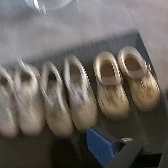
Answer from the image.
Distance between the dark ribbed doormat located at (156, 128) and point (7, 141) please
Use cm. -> 57.0 cm
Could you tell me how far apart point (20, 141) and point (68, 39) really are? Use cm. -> 48.6 cm
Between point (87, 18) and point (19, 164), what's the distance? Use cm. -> 70.3 cm
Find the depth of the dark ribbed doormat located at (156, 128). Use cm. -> 72.5 cm
